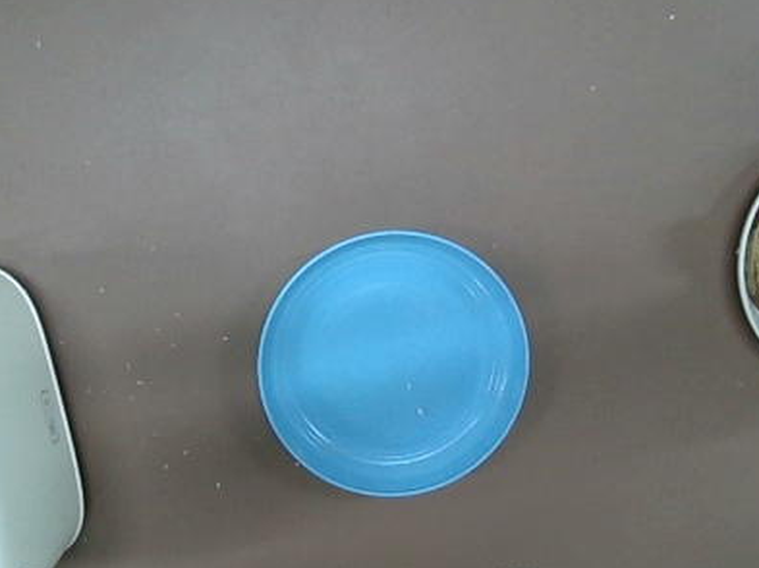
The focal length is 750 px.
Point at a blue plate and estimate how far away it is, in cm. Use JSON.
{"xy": [393, 354], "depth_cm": 55.9}
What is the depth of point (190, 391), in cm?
56.4
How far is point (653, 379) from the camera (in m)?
0.58
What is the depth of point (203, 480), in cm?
57.4
